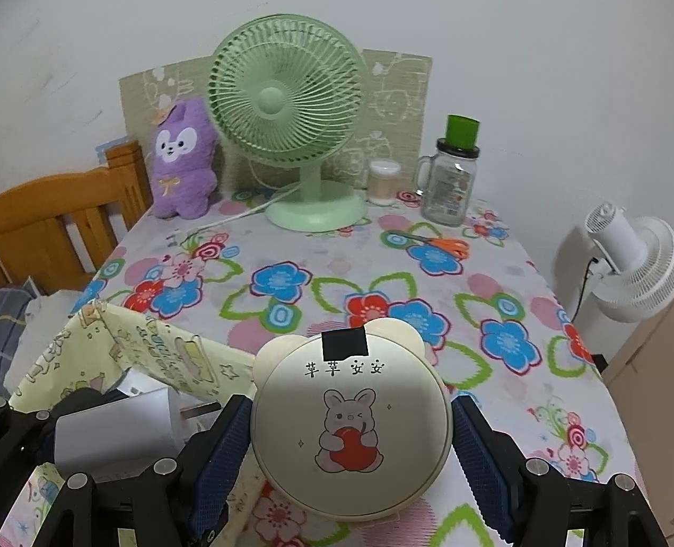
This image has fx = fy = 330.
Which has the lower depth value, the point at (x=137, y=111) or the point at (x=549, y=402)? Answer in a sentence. The point at (x=549, y=402) is in front.
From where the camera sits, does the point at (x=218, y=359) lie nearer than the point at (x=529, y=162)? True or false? true
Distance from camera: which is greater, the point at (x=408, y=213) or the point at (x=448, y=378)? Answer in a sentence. That would be the point at (x=408, y=213).
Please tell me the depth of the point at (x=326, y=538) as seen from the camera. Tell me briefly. Looks like 177 mm.
